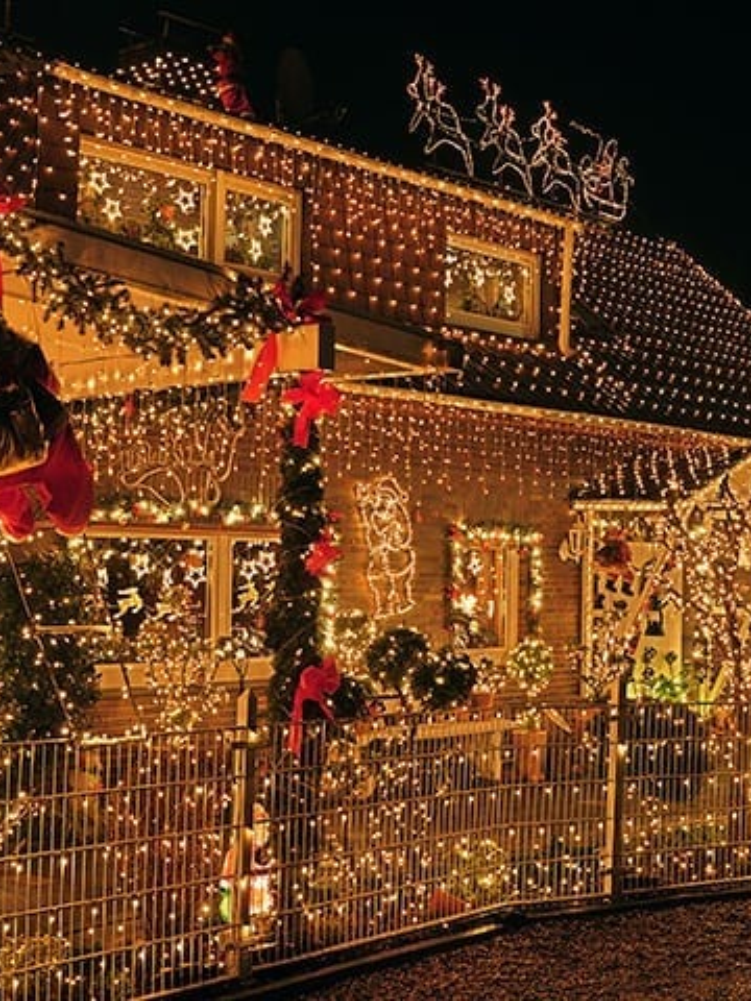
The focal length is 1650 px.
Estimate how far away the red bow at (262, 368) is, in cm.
861.7
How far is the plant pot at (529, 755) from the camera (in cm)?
918.8
